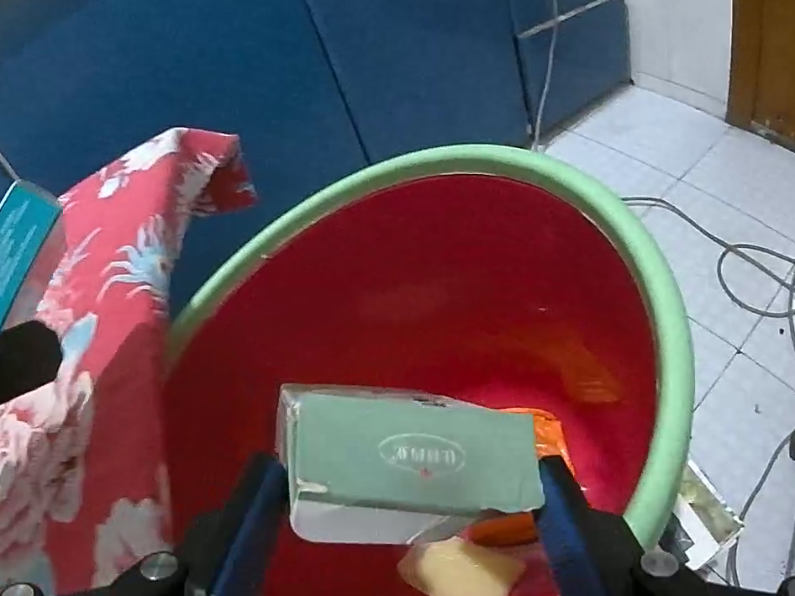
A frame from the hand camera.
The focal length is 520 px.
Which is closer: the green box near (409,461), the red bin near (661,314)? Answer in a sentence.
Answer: Weighing the green box near (409,461) against the red bin near (661,314) for camera distance, the nearer is the green box.
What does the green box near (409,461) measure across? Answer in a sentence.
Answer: The green box near (409,461) has a width of 3.4 centimetres.
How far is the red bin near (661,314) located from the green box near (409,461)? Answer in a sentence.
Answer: The red bin near (661,314) and the green box near (409,461) are 10.2 centimetres apart.
